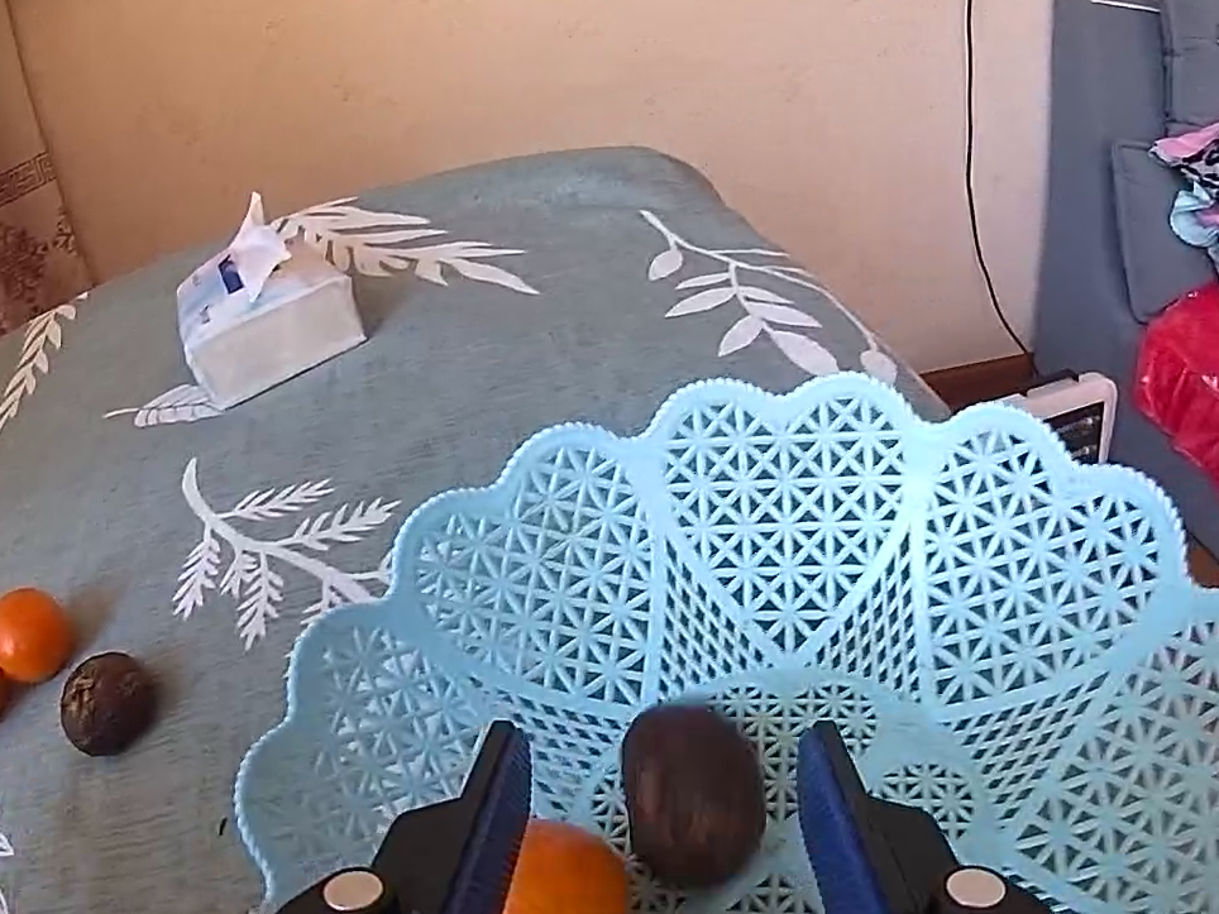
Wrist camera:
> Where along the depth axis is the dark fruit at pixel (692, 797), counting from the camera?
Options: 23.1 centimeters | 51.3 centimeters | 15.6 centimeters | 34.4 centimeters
15.6 centimeters
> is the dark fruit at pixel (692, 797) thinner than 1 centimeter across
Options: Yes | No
No
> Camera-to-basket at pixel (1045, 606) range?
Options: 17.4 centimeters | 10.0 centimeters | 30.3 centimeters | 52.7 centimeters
17.4 centimeters
